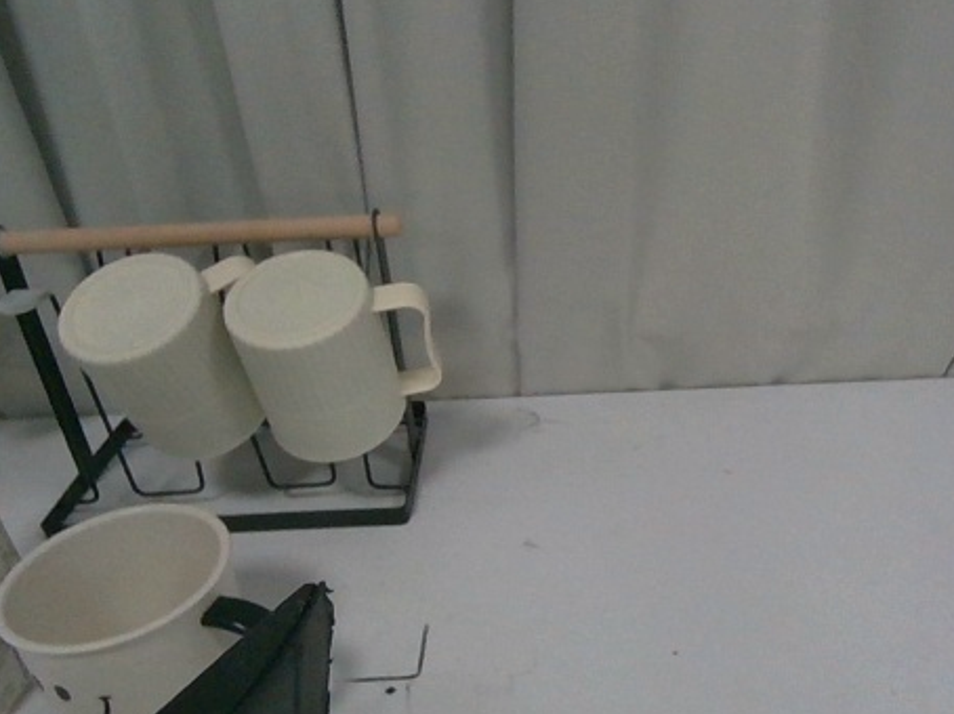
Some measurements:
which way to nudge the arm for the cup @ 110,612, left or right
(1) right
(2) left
2

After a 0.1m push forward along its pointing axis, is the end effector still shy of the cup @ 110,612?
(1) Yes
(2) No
1

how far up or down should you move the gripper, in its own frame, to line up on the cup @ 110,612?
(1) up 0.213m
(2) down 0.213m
2

